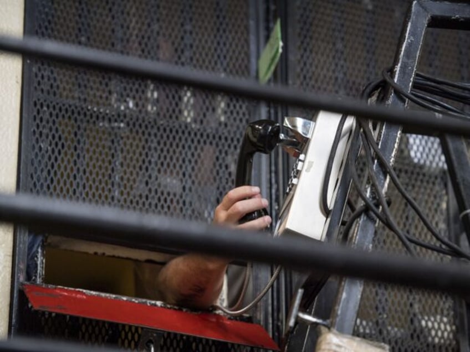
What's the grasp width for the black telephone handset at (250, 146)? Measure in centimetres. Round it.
6

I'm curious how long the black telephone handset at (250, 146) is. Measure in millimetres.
200

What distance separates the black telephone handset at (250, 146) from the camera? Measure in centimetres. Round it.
244

